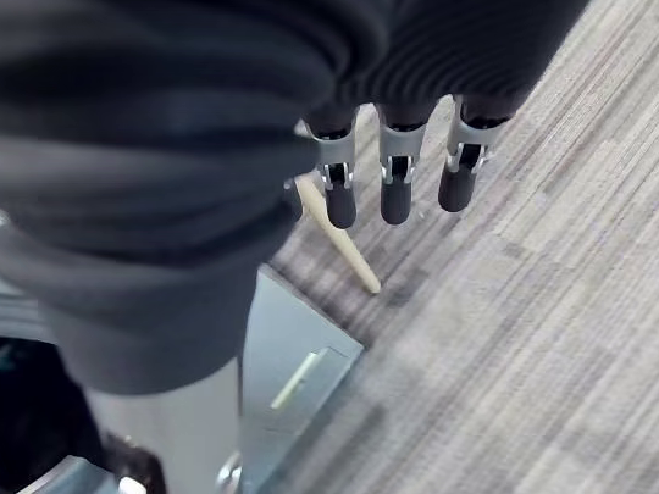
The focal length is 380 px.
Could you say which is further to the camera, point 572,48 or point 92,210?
point 572,48

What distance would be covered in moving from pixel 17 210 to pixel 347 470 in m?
0.61

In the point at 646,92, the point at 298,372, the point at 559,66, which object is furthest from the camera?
the point at 559,66

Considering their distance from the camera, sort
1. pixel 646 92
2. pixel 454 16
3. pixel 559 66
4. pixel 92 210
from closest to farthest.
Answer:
pixel 92 210 < pixel 454 16 < pixel 646 92 < pixel 559 66

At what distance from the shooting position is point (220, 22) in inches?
1.85

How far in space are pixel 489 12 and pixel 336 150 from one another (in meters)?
0.08

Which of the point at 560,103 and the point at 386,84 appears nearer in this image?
the point at 386,84

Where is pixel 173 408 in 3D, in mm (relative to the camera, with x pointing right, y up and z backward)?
(-26, -27, -63)

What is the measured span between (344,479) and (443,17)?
61.3cm

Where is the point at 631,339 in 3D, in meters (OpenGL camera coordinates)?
(0.395, -0.122, -0.495)

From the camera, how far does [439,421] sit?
53.7 centimetres

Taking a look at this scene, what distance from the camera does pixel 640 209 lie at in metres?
0.58

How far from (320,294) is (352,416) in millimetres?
236

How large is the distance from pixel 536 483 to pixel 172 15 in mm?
588

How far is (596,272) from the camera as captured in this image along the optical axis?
55.7 cm

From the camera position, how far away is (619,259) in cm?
55.3

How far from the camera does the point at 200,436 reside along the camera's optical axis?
0.07 meters

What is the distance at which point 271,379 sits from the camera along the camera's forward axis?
0.48 m

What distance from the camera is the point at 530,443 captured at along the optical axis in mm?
480

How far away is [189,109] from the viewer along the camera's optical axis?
0.05 meters

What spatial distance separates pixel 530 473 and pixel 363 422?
232 millimetres

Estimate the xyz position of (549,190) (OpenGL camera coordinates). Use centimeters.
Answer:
(37.0, 9.3, -65.6)

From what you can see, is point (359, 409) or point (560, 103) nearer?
point (359, 409)
